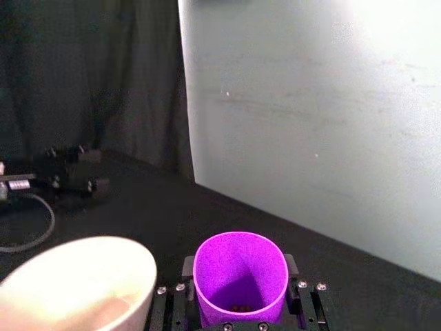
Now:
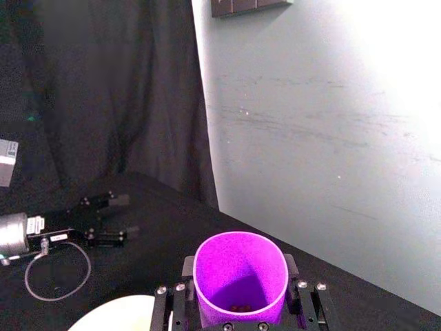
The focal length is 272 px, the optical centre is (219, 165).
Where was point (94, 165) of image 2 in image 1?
[66, 139]
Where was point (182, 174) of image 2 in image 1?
[160, 155]
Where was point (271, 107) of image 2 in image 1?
[251, 87]
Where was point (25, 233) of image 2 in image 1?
out of view
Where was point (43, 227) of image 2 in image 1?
[2, 173]
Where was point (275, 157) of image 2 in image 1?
[255, 137]
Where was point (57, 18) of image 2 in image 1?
out of view
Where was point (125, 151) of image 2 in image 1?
[100, 127]
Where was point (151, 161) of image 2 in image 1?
[128, 140]
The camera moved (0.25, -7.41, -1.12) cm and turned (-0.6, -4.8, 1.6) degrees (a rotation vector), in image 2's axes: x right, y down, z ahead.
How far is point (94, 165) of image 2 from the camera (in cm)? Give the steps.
Match in image 1: (66, 139)
Lens distortion: small
Corrected for the turn = (66, 139) rotated by (0.6, 4.8, -1.6) degrees = (94, 141)
Disparity in y = 141 - 165 = -24 px
Pixels from centre = 141 - 165 = -24 px
Depth = (focal length * move down - pixels from centre * move ahead) / disparity = (272 * (-7.41) - (-24) * (-1.12)) / (-24) = (-2015.52 - 26.88) / (-24) = -2042.4 / (-24) = 85.1 cm
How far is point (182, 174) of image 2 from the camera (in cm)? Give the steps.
Match in image 1: (160, 155)
Lens distortion: small
Corrected for the turn = (160, 155) rotated by (0.6, 4.8, -1.6) degrees = (183, 154)
Disparity in y = 154 - 174 = -20 px
Pixels from centre = 154 - 165 = -11 px
Depth = (focal length * move down - pixels from centre * move ahead) / disparity = (272 * (-7.41) - (-11) * (-1.12)) / (-20) = (-2015.52 - 12.32) / (-20) = -2027.84 / (-20) = 101.4 cm
